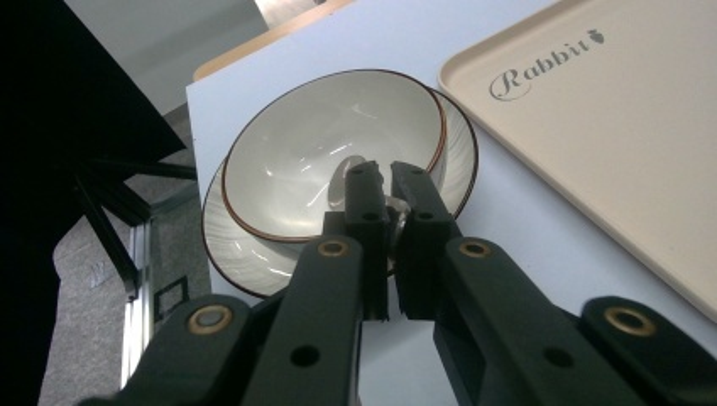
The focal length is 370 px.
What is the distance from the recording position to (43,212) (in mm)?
1167

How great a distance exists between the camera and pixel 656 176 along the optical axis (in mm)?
197

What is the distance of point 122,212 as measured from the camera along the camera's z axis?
1.35 meters

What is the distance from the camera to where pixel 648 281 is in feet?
0.55

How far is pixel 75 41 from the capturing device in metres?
1.04

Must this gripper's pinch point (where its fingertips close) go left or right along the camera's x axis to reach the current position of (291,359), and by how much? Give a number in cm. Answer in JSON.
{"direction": "left", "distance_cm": 1.9}

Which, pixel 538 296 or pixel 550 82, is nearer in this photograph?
pixel 538 296

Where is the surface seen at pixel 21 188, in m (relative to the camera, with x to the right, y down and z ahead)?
(-1.016, -0.044, 1.097)

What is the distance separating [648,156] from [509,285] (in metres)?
0.20

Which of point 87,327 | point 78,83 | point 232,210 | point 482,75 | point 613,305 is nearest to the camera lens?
point 613,305

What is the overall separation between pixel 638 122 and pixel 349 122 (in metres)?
0.18

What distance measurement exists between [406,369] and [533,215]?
0.11 meters

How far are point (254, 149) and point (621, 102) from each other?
0.23 meters

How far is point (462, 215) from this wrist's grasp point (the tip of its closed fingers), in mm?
121

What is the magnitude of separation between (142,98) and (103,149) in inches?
9.03

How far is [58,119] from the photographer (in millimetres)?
1131

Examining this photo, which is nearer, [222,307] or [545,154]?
[222,307]

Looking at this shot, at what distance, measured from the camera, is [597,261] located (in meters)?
0.18

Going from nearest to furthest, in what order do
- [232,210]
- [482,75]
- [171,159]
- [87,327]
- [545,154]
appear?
[232,210] < [545,154] < [482,75] < [87,327] < [171,159]

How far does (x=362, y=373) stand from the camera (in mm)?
182

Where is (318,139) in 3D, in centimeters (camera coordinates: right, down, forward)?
(-2.5, -4.0, 23.0)

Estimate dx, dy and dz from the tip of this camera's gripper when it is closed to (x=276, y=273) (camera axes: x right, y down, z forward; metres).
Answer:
(-0.056, 0.037, 0.093)

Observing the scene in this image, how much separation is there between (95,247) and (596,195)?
1.72 m

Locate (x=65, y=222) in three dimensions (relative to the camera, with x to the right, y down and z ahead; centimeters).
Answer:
(-99.9, 6.5, 123.8)

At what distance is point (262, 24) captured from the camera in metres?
1.71

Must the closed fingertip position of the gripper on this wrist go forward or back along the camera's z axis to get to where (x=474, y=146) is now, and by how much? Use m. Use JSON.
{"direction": "forward", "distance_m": 0.098}

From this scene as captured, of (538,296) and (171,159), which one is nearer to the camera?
(538,296)
